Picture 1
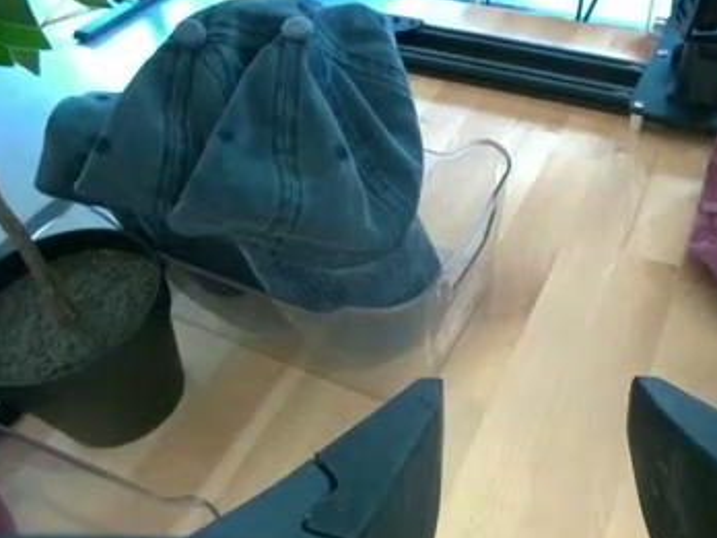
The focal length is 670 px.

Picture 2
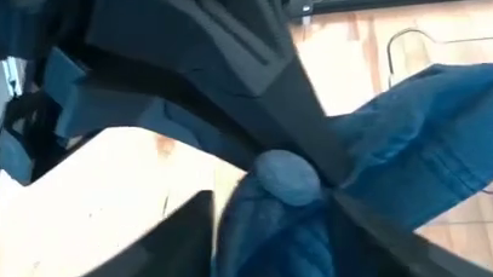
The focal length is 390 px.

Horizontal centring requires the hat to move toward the left.
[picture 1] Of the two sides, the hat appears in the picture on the left.
